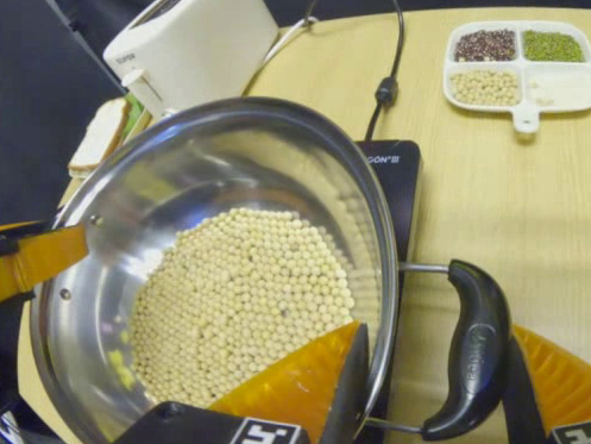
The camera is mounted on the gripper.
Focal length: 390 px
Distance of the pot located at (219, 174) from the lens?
The camera is separated from the pot located at (219, 174) by 0.270m.
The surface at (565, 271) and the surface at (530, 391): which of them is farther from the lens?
Looking at the surface at (565, 271) and the surface at (530, 391), the one further back is the surface at (565, 271).
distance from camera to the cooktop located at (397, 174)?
The camera depth at the cooktop located at (397, 174) is 0.254m.
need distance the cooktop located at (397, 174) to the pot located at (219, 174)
distance from the cooktop located at (397, 174) to the pot located at (219, 174) is roughly 0.127m
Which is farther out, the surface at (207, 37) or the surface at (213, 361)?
Of the surface at (207, 37) and the surface at (213, 361), the one sitting further away is the surface at (207, 37).
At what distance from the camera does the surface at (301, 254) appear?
Measured from the camera, the surface at (301, 254) is 0.243m away.
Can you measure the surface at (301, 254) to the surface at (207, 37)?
A string stretched from the surface at (301, 254) to the surface at (207, 37) would measure 0.311m.
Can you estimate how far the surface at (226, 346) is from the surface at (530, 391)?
The estimated distance from the surface at (226, 346) to the surface at (530, 391) is 0.185m.
